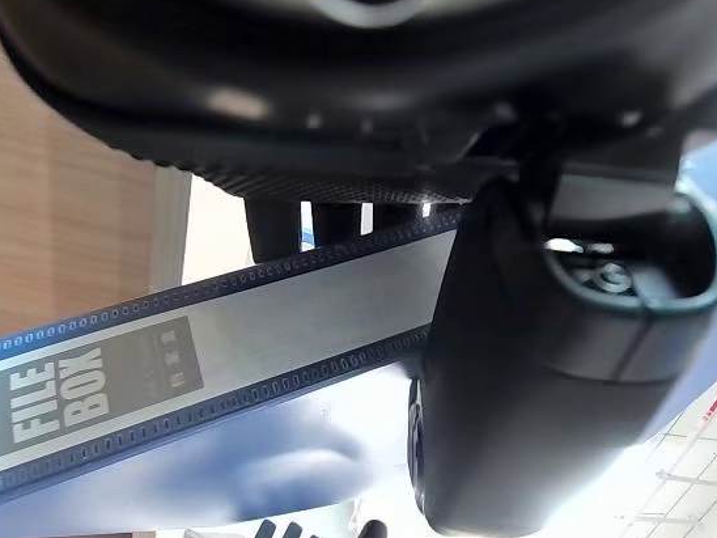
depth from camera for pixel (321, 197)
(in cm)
7.9 centimeters
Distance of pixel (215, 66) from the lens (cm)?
4.5 centimeters
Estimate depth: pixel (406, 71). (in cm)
4.4 centimeters
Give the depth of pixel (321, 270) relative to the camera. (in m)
0.106 meters
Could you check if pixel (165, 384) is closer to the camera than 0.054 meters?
No
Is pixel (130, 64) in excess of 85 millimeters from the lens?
No
